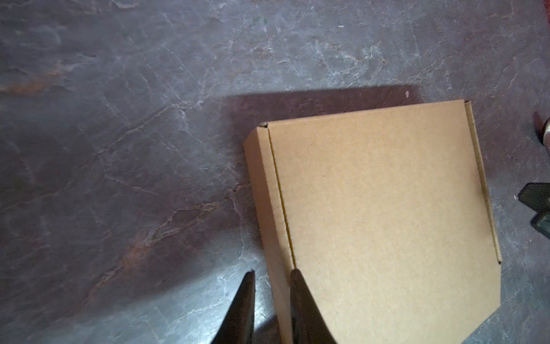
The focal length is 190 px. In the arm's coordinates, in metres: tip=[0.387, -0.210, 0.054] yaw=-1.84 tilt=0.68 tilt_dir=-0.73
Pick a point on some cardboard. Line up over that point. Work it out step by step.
Cardboard: at (369, 185)
Going straight down, the gripper lands at: (249, 257)
Error right in the image: about 0.070 m
Error up in the image: about 0.045 m
Image right, in the arm's axes = (cos(yaw), sin(yaw)) = (cos(-1.84), sin(-1.84)) = (-0.266, -0.964)
Image up, in the arm's axes = (-sin(yaw), cos(yaw)) = (0.964, -0.266)
Move = error right * image right + error up * image up = 0.070 * (-0.266, -0.964) + 0.045 * (0.964, -0.266) = (0.025, -0.079) m
Target = tip + move = (0.387, -0.210) + (0.025, -0.079) = (0.412, -0.289) m
Distance to move = sqrt(0.025^2 + (-0.079)^2) = 0.083 m
Lined up to begin with (within 0.02 m)? 0.083 >= 0.02, so no
